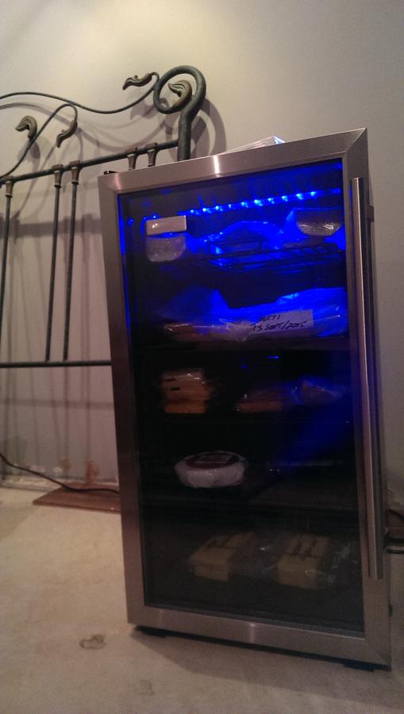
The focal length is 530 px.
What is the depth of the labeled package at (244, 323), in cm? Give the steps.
Edge pixels: (169, 315), (347, 313)
Actual span ≈ 32.5 cm
Apparent span = sqrt((347 - 169)^2 + (315 - 313)^2) = 178 px
Depth = focal length * actual span / apparent span = 530 * 32.5 / 178 = 96.8 cm
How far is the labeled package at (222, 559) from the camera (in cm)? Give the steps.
Edge pixels: (191, 571), (252, 534)
Actual span ≈ 13.4 cm
Apparent span = sqrt((252 - 191)^2 + (571 - 534)^2) = 71 px
Depth = focal length * actual span / apparent span = 530 * 13.4 / 71 = 100.0 cm
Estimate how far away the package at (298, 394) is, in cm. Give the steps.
Edge pixels: (237, 404), (345, 390)
Actual span ≈ 19.7 cm
Apparent span = sqrt((345 - 237)^2 + (404 - 390)^2) = 109 px
Depth = focal length * actual span / apparent span = 530 * 19.7 / 109 = 95.8 cm
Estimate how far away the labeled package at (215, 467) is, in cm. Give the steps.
Edge pixels: (175, 473), (246, 467)
Actual span ≈ 13.8 cm
Apparent span = sqrt((246 - 175)^2 + (473 - 467)^2) = 71 px
Depth = focal length * actual span / apparent span = 530 * 13.8 / 71 = 103.0 cm
